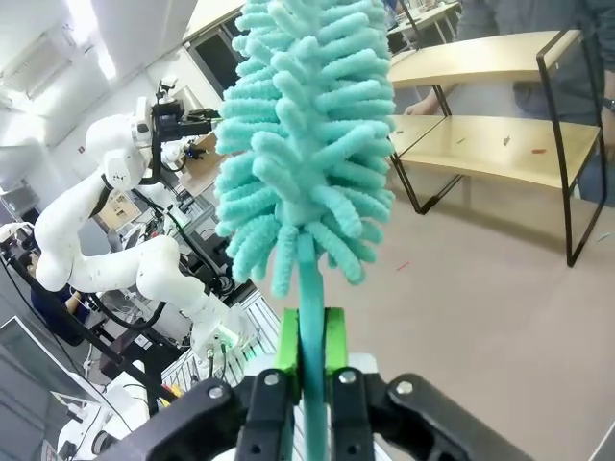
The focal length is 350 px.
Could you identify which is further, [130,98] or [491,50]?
[130,98]

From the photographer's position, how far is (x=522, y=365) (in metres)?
0.421

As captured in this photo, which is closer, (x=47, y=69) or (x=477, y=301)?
(x=477, y=301)

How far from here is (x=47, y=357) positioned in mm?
712

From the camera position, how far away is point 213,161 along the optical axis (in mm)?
2500

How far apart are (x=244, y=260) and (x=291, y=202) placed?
2.8 cm

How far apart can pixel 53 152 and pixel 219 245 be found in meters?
4.833

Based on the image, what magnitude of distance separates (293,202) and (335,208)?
1.4 cm

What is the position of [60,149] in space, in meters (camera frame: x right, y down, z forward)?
(-4.563, -1.610, 5.137)

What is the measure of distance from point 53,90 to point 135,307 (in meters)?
2.747

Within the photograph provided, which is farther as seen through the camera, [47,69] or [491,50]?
[47,69]

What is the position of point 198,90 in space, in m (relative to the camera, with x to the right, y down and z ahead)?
(-2.042, -2.720, 5.893)

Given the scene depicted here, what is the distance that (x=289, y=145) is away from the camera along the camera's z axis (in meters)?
0.114

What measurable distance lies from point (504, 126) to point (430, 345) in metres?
0.448

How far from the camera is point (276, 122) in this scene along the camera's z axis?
11.9cm

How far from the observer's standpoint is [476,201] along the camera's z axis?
0.735m

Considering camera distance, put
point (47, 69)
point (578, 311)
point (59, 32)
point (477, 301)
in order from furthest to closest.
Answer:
point (47, 69), point (59, 32), point (477, 301), point (578, 311)

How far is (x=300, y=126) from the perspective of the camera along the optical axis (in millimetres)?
112

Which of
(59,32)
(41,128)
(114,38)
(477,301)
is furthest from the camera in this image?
(41,128)

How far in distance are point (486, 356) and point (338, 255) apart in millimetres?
474

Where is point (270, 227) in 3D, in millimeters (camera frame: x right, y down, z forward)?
(-13, -3, 121)

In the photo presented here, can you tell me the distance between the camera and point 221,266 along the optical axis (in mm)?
2643

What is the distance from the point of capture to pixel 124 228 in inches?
118.39
